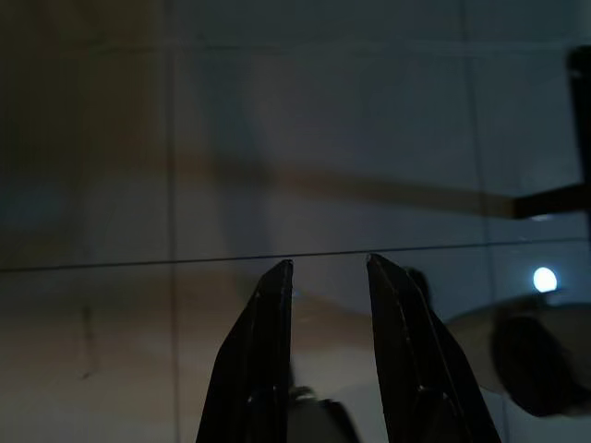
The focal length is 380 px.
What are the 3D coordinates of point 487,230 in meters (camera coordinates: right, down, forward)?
(0.360, 0.013, 0.707)

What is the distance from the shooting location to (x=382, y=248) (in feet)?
2.245

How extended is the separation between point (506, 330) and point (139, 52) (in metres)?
0.809

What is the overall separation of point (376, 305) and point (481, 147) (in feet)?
2.469

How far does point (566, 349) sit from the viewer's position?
0.295 m

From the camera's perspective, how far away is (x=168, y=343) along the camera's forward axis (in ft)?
1.972

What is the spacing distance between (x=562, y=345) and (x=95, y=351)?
0.615 m

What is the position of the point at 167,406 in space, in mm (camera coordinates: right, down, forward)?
(-205, 289, 589)

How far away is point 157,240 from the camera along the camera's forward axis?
630 mm

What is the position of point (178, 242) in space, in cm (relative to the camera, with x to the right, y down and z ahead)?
(-20.0, 3.2, 63.0)

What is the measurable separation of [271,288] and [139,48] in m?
0.836

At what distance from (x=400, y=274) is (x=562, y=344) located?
0.943 feet

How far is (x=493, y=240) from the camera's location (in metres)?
0.703

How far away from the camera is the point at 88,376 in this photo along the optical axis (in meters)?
0.582

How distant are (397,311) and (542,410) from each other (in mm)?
310

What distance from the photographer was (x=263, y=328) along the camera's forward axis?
3.20 inches

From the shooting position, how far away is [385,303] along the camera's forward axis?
0.092 metres

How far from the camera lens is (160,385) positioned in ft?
1.940
